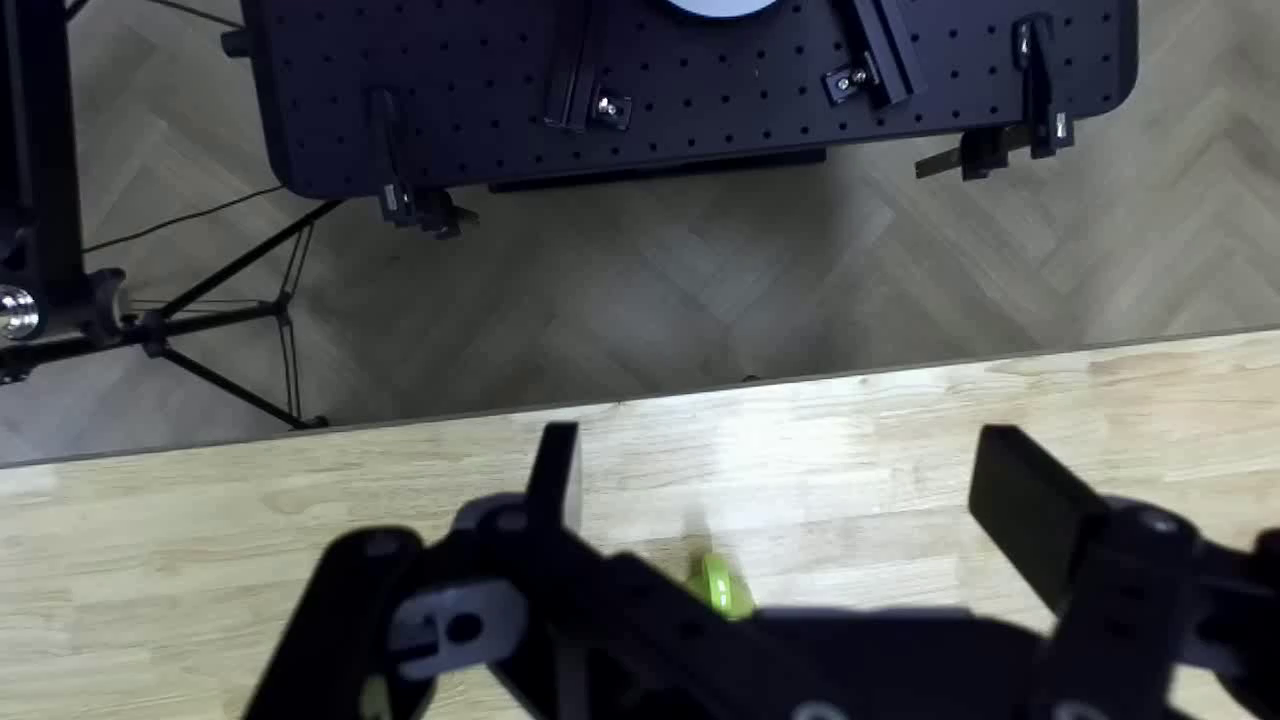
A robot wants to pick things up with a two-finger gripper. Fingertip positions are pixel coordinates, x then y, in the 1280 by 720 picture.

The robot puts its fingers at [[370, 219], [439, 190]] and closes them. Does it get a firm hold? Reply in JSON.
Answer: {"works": true}

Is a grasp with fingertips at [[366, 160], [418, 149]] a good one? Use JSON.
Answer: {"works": true}

